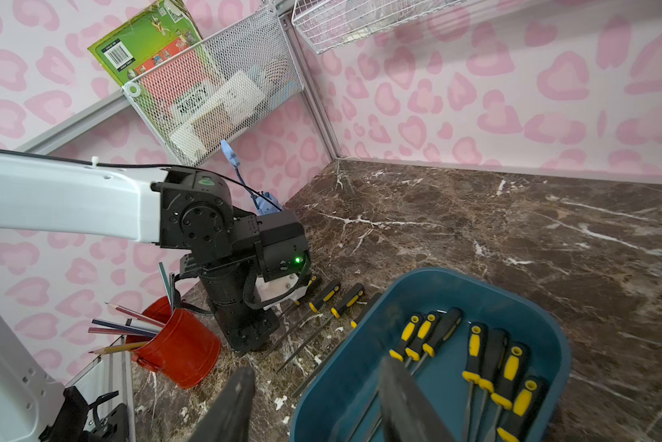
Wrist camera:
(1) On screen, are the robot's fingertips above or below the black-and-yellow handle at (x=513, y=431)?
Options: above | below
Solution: above
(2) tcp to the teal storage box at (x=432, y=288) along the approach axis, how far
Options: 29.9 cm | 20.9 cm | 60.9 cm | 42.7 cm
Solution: 20.9 cm
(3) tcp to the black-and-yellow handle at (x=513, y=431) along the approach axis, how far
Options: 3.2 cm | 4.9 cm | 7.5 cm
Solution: 7.5 cm
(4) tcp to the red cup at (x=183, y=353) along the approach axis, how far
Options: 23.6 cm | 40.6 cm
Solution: 23.6 cm
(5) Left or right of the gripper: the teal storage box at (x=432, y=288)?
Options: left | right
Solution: right
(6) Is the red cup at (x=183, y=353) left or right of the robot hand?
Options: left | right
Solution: left
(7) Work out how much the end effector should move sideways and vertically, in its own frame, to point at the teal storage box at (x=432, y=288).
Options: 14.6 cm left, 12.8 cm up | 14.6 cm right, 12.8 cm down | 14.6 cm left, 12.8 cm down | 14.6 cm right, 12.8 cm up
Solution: 14.6 cm right, 12.8 cm down
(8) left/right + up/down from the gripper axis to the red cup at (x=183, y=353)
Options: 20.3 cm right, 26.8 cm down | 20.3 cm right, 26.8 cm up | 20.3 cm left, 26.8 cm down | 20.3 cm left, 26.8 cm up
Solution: 20.3 cm left, 26.8 cm down
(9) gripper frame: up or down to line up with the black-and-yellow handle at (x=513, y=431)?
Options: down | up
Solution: down
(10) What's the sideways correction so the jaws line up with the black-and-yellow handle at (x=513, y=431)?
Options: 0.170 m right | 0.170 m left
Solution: 0.170 m right
